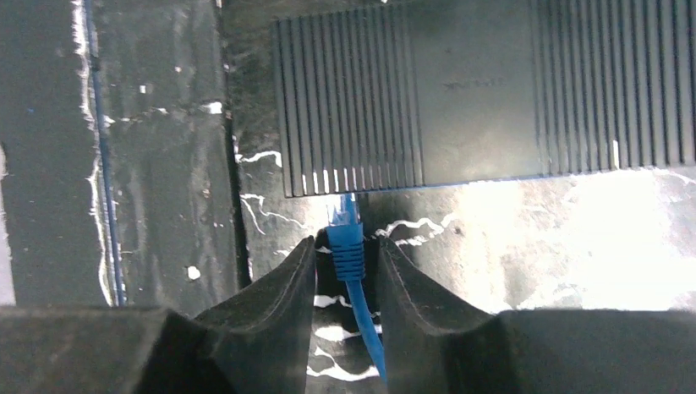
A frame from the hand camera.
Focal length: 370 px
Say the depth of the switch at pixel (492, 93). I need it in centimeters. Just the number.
12.3
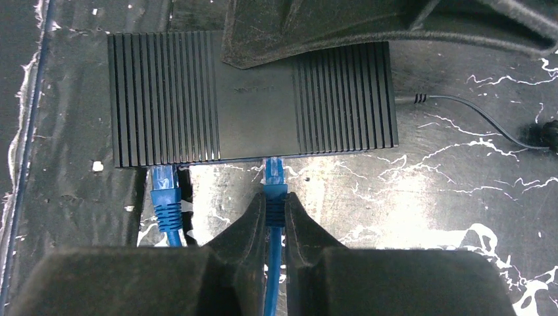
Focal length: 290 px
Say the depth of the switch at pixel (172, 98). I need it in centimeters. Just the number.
13.6
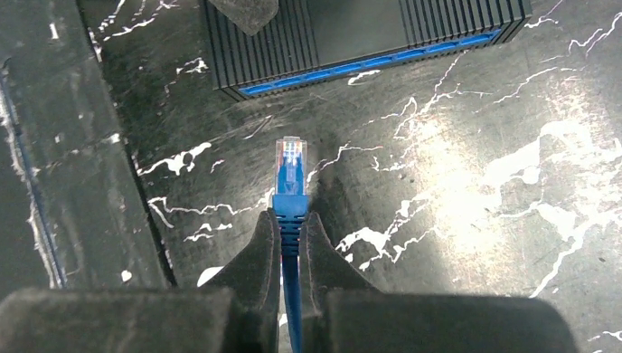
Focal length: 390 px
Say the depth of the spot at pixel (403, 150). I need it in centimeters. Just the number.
19.3
